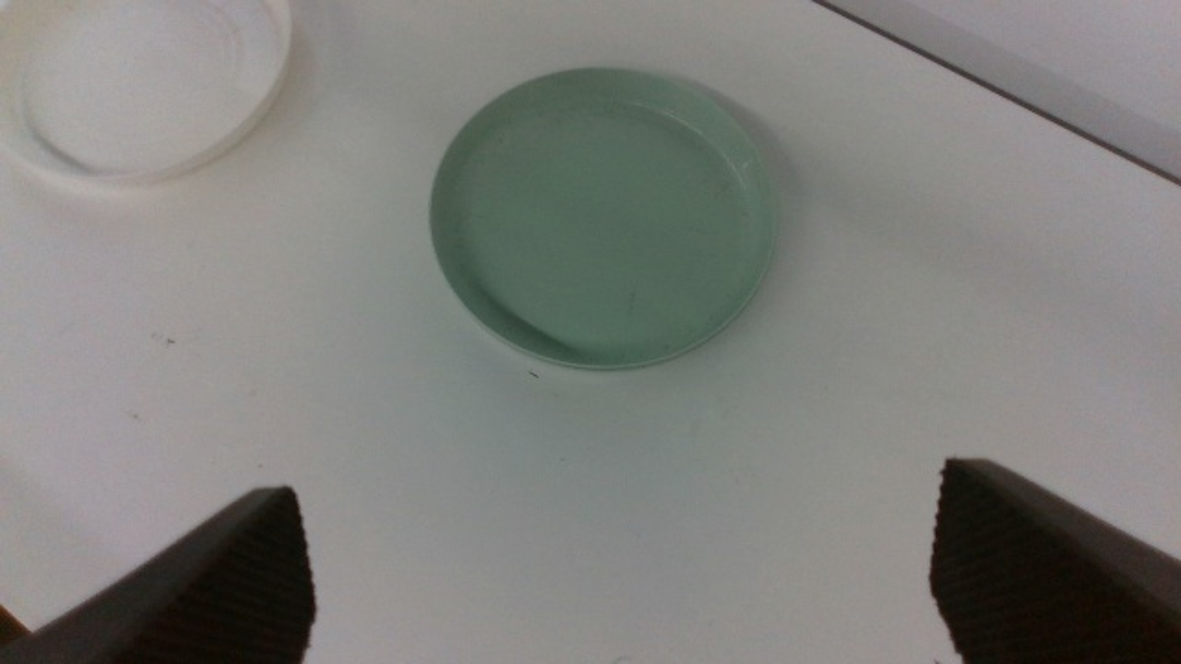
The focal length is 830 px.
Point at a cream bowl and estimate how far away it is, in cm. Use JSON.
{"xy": [150, 83], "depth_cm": 49.8}
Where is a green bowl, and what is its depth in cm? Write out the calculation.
Location: (606, 211)
Opposite edges: (430, 218), (775, 218)
Size in pixels = 775 − 430 = 345 px
Physical size ≈ 18.9 cm
Depth = focal length × physical size / size in pixels = 830 × 18.9 / 345 = 45.5 cm
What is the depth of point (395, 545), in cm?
40.6
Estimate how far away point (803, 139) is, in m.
0.483
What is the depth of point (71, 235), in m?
0.465
